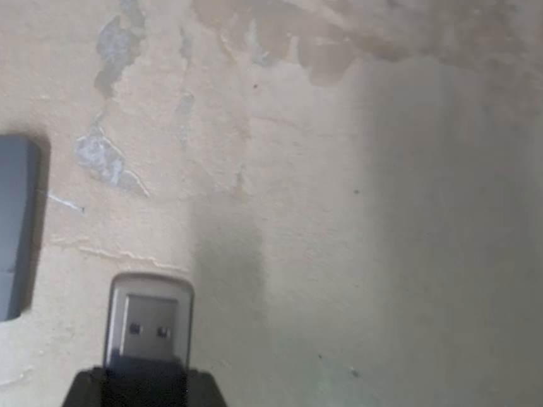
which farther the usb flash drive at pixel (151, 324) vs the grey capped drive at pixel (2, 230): grey capped drive
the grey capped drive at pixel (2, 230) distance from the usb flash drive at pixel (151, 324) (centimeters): 6.3
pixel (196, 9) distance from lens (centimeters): 14.5
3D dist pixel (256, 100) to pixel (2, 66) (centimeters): 8.9
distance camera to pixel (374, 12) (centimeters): 16.5
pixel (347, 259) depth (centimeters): 15.9
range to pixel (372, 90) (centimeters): 16.4
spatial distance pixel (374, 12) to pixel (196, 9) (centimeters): 6.4
